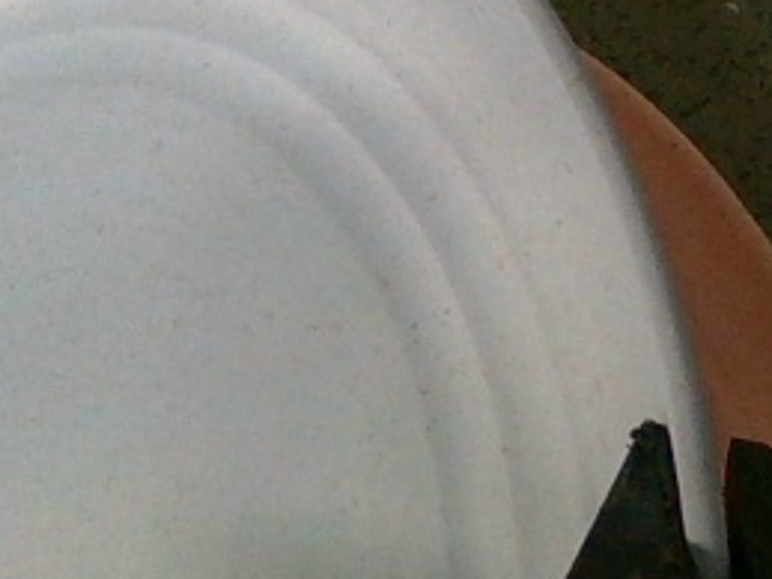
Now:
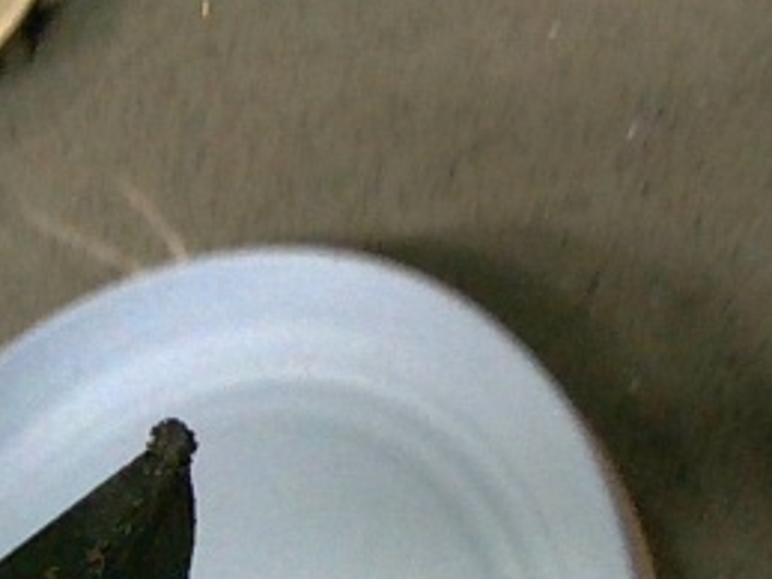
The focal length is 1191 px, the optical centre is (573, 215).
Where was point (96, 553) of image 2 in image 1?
on the gripper
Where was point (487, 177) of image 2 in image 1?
out of view
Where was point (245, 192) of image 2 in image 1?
out of view
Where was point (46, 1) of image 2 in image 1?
out of view
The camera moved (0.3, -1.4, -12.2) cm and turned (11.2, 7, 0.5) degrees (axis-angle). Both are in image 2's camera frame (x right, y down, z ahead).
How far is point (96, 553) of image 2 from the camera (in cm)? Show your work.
Match in image 1: it moves with the camera, so can't triangulate
Depth by eye ≈ 8.3 cm
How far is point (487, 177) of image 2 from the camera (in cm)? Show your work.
Match in image 1: out of view, so can't triangulate
Depth by eye ≈ 35.9 cm
